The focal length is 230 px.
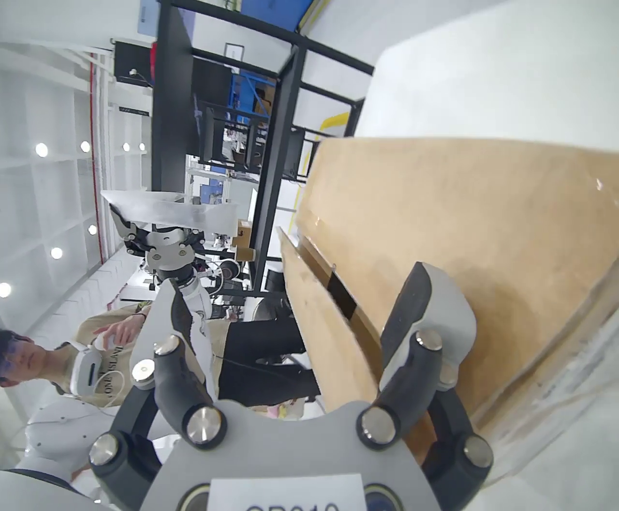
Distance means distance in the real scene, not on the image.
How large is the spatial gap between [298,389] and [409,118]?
0.855 metres

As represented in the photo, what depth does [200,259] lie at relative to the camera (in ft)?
1.469

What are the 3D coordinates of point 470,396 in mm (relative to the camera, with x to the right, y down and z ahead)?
(68, 57, 90)

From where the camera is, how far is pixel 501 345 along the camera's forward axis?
8.3 centimetres

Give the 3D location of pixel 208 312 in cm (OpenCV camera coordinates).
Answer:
(-19.1, 12.2, 49.1)

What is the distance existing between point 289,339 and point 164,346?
0.858 m

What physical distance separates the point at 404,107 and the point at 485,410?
1.505ft

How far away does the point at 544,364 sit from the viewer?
77 mm

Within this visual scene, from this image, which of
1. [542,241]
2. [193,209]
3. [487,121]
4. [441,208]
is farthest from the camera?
[193,209]

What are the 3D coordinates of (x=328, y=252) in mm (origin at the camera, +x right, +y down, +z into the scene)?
(25, 0, 218)

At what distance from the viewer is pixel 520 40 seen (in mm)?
217

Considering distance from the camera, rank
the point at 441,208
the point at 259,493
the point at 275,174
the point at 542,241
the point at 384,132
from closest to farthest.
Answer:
the point at 259,493 < the point at 542,241 < the point at 441,208 < the point at 384,132 < the point at 275,174

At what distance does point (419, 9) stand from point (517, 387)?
184.8cm

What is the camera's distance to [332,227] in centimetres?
22.0

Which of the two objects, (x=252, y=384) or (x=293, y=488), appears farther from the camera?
(x=252, y=384)

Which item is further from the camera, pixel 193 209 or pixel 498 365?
pixel 193 209

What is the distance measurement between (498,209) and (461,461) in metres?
0.086

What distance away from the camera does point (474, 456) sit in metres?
0.063

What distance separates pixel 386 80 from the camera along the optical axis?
45.8 centimetres

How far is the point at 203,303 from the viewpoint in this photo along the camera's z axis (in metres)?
0.473

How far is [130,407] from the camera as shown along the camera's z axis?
0.072m

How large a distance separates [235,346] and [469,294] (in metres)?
0.816

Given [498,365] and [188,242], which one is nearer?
[498,365]
